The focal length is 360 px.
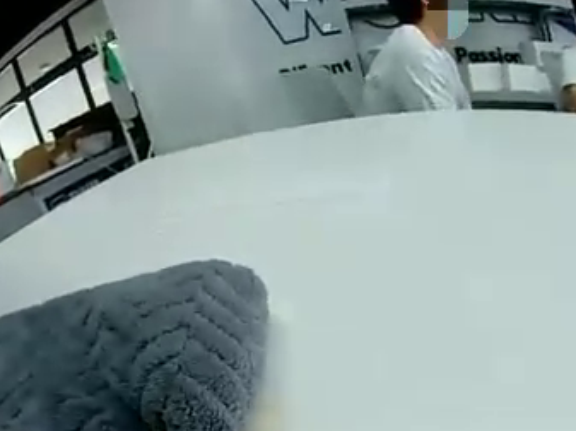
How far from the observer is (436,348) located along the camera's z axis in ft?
0.537

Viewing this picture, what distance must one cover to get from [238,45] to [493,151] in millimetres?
2308

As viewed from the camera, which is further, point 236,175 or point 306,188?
point 236,175

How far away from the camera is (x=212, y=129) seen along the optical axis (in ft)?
8.341

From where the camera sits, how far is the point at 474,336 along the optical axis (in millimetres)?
165

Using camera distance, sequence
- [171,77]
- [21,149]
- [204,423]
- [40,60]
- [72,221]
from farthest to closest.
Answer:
[21,149]
[40,60]
[171,77]
[72,221]
[204,423]

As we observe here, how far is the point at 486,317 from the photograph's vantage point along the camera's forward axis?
0.575 feet

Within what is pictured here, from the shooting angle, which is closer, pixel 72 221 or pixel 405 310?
pixel 405 310

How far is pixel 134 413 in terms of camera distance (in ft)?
0.389

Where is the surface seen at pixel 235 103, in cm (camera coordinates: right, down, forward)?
(-34.6, -80.8, 248.8)

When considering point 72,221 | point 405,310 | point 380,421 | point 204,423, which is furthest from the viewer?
point 72,221

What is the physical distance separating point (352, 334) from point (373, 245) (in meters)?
0.102

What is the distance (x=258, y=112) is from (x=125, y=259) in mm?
2302

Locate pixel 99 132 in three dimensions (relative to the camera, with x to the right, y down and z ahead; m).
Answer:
(-1.343, -0.659, 2.361)

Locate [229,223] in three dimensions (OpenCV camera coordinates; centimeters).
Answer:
(-6.2, 0.8, 38.0)

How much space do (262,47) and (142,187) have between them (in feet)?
6.735

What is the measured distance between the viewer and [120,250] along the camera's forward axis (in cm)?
37.4

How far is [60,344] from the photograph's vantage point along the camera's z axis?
153 millimetres

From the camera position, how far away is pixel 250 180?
52.7 centimetres

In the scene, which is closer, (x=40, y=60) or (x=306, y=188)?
(x=306, y=188)

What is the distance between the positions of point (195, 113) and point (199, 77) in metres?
0.273

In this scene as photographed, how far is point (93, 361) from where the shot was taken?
0.461 feet

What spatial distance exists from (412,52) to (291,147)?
0.601 metres
